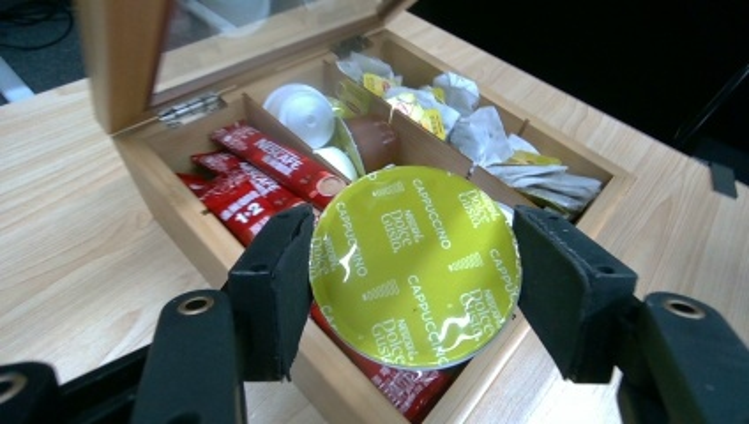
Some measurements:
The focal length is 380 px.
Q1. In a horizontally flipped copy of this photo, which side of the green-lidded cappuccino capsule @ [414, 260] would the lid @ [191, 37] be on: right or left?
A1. right

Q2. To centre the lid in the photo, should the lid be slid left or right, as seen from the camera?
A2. right

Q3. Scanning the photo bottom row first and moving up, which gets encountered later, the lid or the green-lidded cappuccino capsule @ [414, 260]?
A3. the lid

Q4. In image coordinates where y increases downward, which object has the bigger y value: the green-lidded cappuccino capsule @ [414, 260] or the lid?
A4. the green-lidded cappuccino capsule

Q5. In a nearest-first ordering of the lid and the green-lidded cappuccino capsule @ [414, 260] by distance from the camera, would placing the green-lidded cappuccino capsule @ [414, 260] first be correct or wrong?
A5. correct

